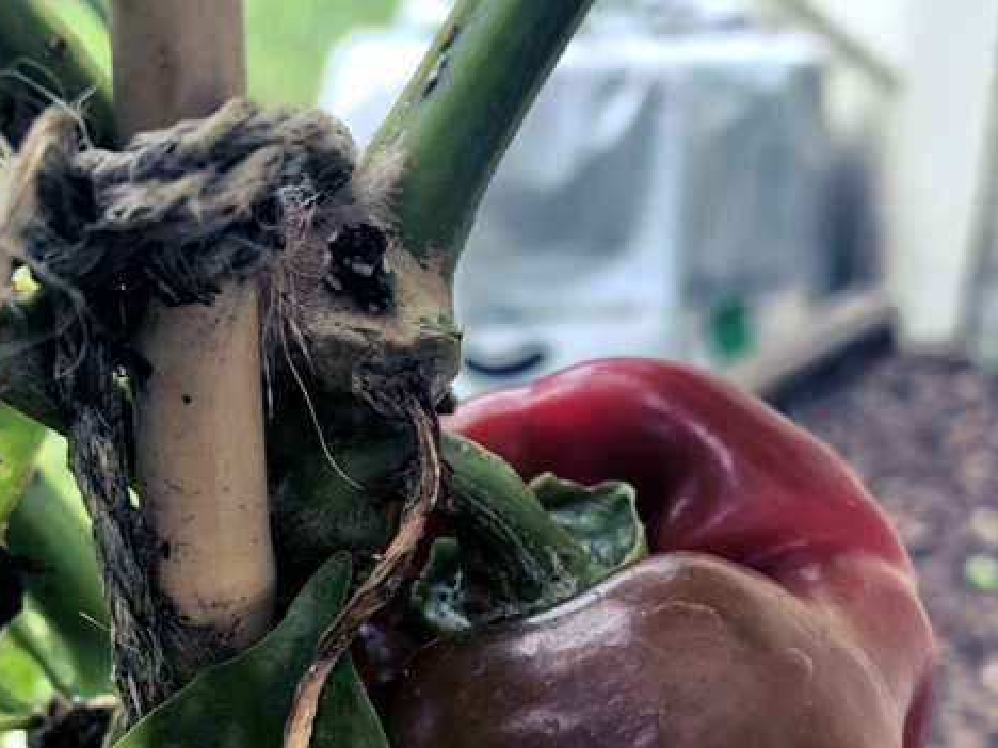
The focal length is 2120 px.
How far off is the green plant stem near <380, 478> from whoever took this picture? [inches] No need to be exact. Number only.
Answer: 9
